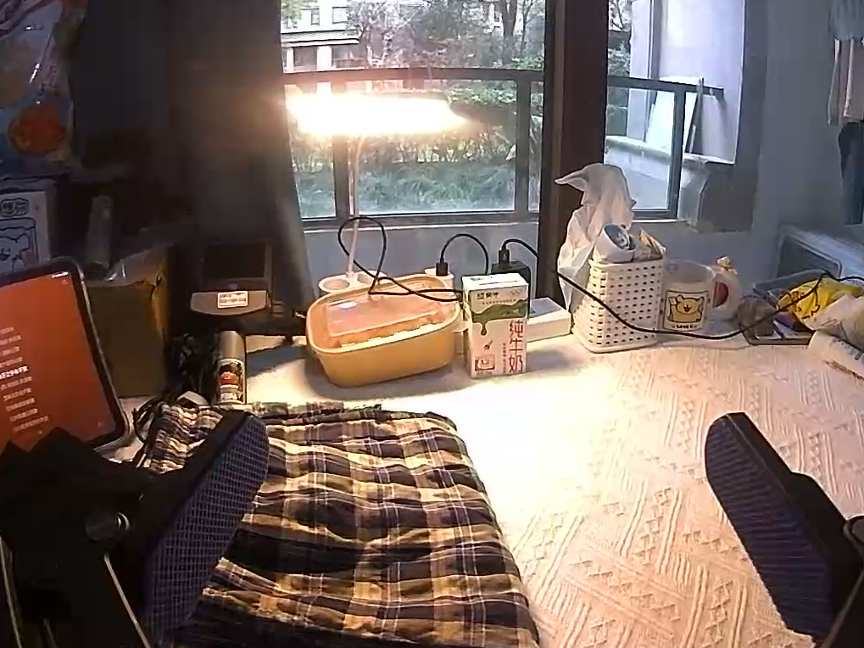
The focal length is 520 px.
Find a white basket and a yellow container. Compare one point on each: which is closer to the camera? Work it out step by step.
White basket: at (630, 287), depth ≈ 59.7 cm
Yellow container: at (366, 337), depth ≈ 52.3 cm
Comparison: 52.3 < 59.7
Answer: yellow container
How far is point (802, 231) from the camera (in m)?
2.19
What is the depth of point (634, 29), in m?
2.65
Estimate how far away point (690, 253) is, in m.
2.30
